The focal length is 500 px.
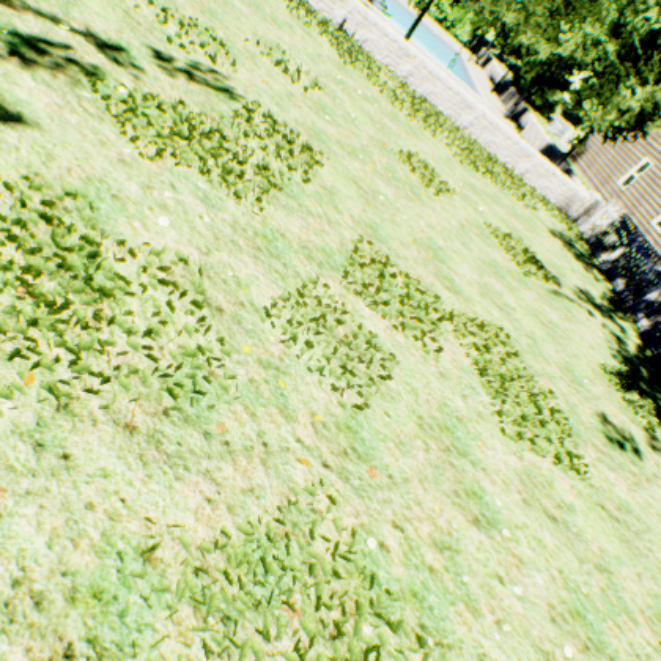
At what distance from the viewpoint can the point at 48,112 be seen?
460 centimetres

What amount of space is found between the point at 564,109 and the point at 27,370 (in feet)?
232

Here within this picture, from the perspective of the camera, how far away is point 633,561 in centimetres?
572

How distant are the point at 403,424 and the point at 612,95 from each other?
18272 millimetres

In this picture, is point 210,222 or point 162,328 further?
point 210,222

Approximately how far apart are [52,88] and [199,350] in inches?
128

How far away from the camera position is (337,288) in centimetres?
573

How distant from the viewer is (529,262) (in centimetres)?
1157

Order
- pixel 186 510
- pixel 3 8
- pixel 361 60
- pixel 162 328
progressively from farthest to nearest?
pixel 361 60 → pixel 3 8 → pixel 162 328 → pixel 186 510

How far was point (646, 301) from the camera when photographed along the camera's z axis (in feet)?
45.5

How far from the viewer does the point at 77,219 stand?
390 centimetres

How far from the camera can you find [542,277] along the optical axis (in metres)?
11.4

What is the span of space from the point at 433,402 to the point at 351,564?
94.4 inches

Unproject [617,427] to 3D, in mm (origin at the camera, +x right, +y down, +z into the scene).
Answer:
(4380, 1550, 8221)

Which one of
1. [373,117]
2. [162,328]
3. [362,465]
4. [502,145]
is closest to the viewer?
[162,328]

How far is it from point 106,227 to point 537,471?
5.06 meters

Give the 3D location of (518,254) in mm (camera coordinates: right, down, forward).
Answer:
(3883, -1528, 11378)

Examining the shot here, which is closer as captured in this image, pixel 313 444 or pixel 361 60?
pixel 313 444

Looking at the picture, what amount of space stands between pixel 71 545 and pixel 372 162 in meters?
8.53

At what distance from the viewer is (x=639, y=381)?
10692mm

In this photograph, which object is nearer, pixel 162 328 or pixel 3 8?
pixel 162 328

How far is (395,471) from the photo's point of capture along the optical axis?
4.25 metres

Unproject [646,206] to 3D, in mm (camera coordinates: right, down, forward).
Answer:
(14425, -5510, 25984)
